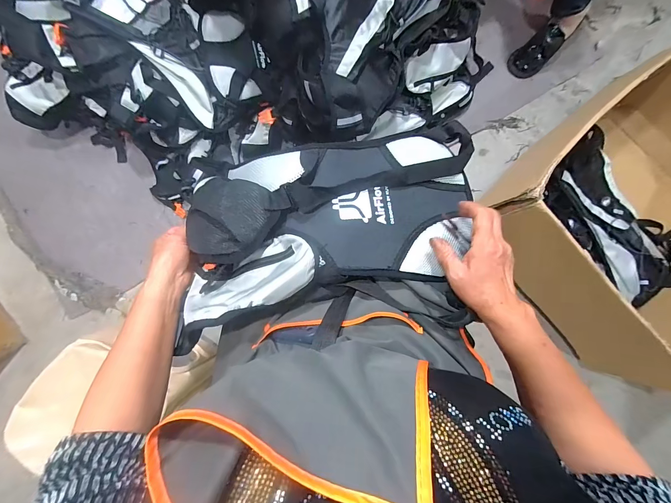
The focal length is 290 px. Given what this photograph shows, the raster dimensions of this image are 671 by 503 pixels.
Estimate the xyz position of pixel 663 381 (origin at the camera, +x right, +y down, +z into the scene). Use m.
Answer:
(0.684, 0.271, 0.612)

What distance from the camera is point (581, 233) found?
83.6cm

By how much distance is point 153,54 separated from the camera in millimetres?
711

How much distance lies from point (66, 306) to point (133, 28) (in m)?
0.765

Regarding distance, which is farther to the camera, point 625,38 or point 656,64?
point 625,38

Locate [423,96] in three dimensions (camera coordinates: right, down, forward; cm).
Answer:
(24.7, -43.3, 82.1)

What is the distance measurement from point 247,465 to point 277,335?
0.571 ft

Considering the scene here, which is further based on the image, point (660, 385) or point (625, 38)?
point (625, 38)

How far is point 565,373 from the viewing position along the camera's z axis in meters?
0.302

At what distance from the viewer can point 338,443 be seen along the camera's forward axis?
17.8 centimetres

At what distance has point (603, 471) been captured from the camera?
26.5cm

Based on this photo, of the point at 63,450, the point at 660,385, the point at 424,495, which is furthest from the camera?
the point at 660,385

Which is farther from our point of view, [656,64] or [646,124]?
[646,124]

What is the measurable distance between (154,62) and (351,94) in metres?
0.524

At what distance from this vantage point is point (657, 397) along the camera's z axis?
0.873 meters

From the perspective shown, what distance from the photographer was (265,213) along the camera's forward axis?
13.99 inches

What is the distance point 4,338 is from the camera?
822 mm

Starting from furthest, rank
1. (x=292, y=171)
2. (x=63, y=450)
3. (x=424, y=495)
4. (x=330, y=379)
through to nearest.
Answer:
(x=292, y=171)
(x=63, y=450)
(x=330, y=379)
(x=424, y=495)

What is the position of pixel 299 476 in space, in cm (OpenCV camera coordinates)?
(-1.9, 12.0, 15.7)

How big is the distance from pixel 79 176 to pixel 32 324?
1.469 ft

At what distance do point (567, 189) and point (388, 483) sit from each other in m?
0.944

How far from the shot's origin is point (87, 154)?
0.894m

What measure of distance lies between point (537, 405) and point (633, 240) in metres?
0.867
